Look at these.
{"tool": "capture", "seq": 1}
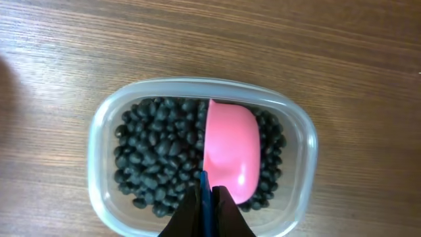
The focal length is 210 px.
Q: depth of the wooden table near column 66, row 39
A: 19.8 centimeters
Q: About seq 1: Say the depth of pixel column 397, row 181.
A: 24.2 centimeters
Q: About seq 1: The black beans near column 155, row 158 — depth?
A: 15.5 centimeters
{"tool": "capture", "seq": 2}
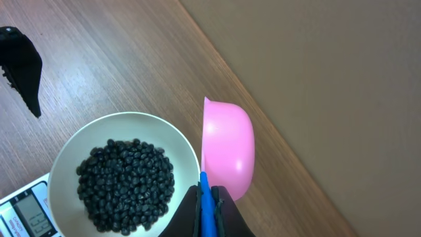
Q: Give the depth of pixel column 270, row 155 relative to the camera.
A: 46.0 centimeters
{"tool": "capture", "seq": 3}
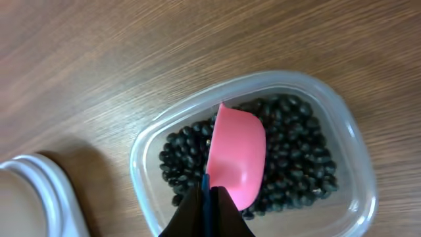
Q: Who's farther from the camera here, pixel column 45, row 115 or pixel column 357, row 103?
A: pixel column 45, row 115
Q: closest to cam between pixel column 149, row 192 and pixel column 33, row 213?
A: pixel column 149, row 192
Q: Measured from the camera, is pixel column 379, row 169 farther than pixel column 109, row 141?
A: no
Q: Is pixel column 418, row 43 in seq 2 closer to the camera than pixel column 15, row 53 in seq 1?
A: no
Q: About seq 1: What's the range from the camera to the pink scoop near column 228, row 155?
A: 14.6 centimeters
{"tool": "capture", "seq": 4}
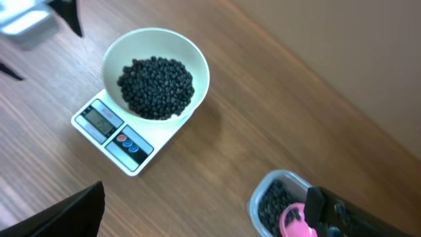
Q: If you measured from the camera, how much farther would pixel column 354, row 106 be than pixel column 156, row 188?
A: 16.1 centimeters
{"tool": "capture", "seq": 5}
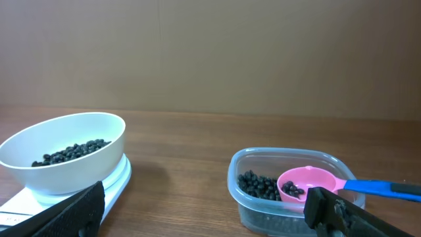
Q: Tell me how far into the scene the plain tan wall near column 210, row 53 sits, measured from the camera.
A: 56.9 centimeters
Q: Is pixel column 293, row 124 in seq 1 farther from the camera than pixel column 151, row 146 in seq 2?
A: no
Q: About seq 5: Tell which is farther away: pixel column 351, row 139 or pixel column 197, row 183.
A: pixel column 351, row 139
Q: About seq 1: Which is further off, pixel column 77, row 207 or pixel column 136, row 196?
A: pixel column 77, row 207
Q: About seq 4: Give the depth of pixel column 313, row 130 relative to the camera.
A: 49.2 centimeters
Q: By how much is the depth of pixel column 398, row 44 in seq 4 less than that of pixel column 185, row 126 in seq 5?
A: 16.8 centimeters
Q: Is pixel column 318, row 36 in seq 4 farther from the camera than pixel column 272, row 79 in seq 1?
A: yes
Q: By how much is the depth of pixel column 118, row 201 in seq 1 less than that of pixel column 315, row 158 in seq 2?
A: 29.5 centimeters
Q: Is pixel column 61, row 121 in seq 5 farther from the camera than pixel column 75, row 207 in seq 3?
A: yes
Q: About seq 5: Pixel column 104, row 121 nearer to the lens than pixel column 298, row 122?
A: yes
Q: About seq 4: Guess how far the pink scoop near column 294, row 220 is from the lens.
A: 38.4 centimeters
